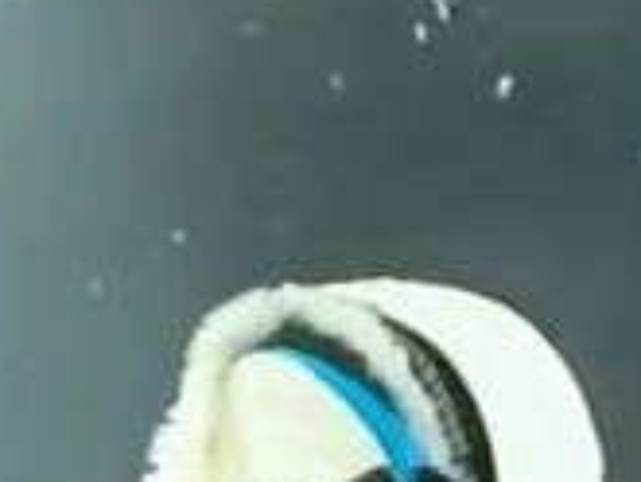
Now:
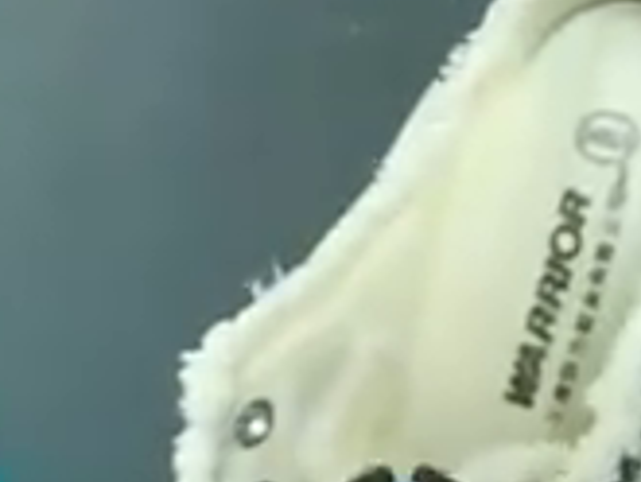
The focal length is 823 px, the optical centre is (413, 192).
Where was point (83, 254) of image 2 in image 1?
out of view
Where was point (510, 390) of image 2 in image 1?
out of view
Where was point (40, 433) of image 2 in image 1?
out of view
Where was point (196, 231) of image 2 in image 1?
out of view
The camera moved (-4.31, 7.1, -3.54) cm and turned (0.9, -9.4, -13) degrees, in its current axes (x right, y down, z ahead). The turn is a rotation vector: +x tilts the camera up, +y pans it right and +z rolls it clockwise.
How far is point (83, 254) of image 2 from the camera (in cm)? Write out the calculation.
Match in image 1: out of view, so can't triangulate
Estimated depth ≈ 36.8 cm
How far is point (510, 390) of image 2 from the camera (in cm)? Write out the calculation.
Match in image 1: out of view, so can't triangulate
Estimated depth ≈ 17.1 cm
